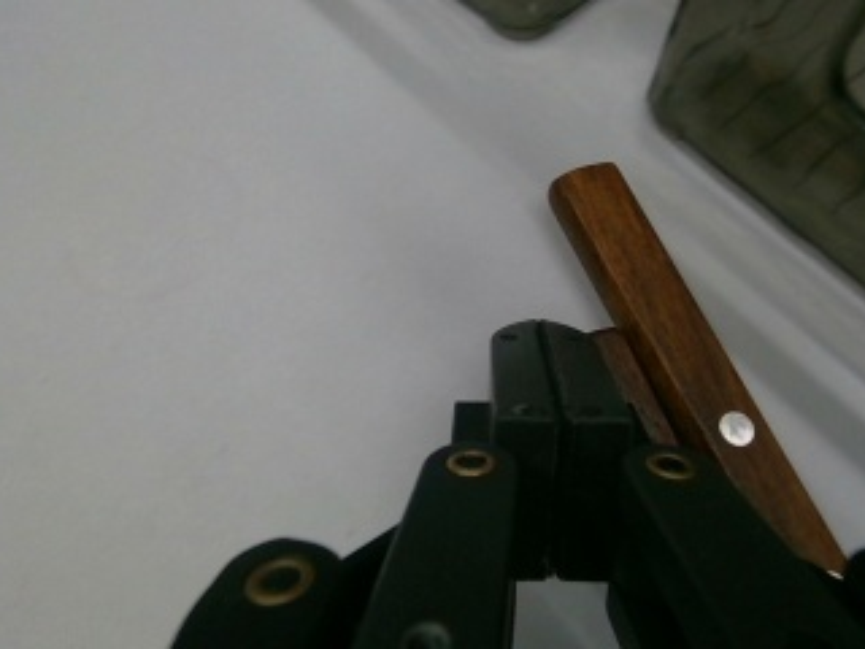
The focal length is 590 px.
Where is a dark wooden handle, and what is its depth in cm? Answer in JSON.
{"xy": [687, 366], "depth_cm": 8.7}
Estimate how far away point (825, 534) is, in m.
0.077
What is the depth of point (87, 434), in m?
0.110
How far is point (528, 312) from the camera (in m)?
0.119
